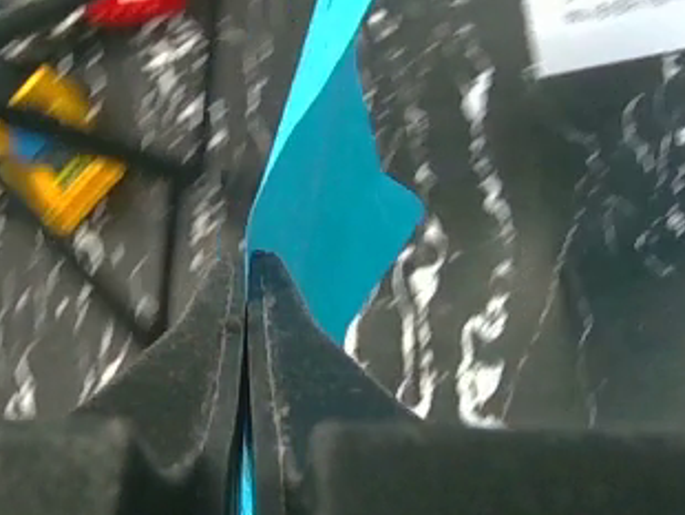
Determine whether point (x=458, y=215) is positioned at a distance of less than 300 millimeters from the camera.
Nope.

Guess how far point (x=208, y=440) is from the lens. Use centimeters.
About 7.5 centimeters.

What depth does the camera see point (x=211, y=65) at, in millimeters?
About 579 millimeters.

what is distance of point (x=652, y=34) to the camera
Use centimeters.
About 45.8 centimeters.

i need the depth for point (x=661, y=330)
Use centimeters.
About 44.5 centimeters.

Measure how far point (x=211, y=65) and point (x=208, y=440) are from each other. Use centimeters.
About 53.0 centimeters.

